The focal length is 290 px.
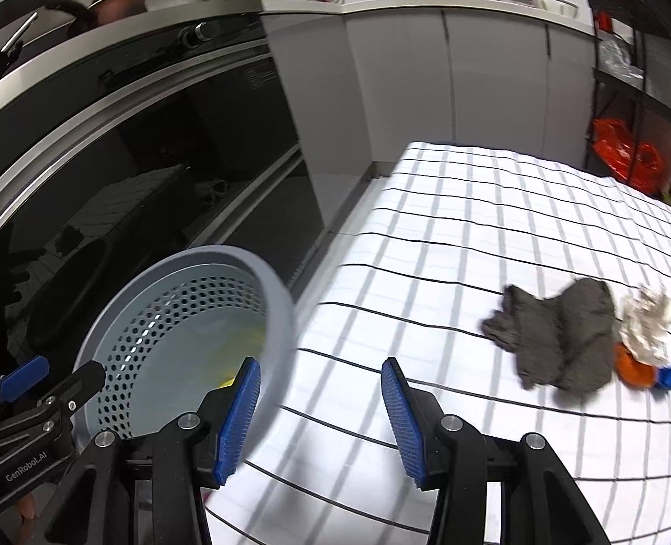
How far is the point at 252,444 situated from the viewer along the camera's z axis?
161 mm

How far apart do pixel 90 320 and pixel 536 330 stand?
1.665 ft

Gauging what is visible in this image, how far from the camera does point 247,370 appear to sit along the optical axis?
101mm

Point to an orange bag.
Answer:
(624,155)

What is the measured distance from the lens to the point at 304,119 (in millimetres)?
699

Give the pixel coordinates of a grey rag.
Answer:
(562, 341)

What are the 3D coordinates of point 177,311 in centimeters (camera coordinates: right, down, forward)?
(-20.6, 4.7, 34.1)

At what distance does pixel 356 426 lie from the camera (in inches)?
6.61

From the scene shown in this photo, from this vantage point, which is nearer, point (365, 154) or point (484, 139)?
point (484, 139)

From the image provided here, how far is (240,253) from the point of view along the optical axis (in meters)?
0.276

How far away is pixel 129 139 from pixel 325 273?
0.652 meters

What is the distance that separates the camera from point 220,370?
0.418m

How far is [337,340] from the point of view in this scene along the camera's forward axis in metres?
0.216

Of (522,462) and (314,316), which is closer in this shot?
(522,462)

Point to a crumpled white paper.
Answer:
[647,329]

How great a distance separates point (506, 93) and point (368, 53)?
1.650 feet

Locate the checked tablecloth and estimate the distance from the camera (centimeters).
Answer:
(461, 241), 26.9 centimeters

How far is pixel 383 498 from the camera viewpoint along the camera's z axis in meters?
0.131

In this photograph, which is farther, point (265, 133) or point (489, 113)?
point (489, 113)

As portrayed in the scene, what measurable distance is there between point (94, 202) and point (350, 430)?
1.325ft

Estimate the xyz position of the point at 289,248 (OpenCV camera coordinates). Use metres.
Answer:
(-0.118, -0.063, 0.746)
